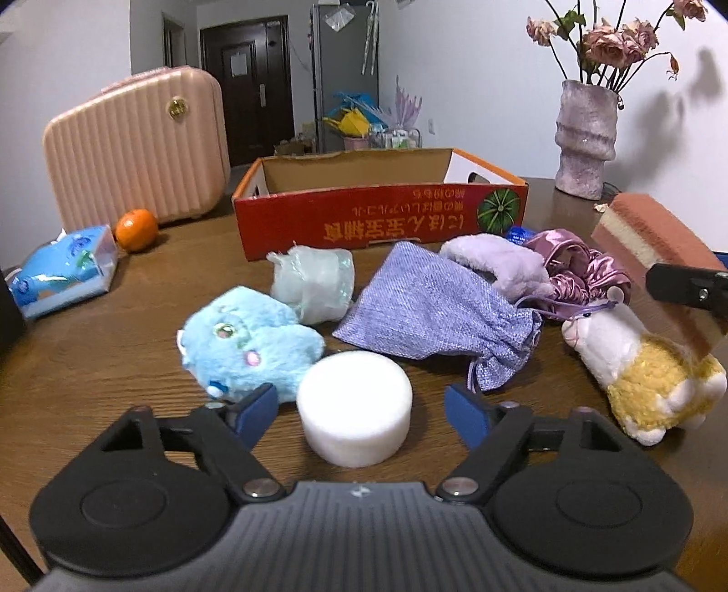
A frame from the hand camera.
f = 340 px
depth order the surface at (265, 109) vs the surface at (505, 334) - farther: surface at (265, 109)
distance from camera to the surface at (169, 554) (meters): 0.036
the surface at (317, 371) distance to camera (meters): 0.175
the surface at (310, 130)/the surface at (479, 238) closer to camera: surface at (479, 238)
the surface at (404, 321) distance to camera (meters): 0.208
